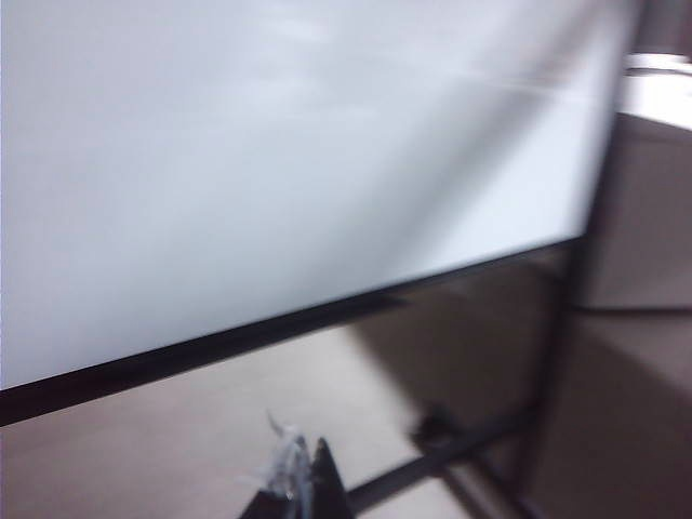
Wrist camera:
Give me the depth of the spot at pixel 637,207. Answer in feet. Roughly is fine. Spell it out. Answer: Five feet
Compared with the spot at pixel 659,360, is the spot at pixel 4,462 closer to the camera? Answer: Yes
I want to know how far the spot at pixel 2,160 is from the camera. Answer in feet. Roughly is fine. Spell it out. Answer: One foot
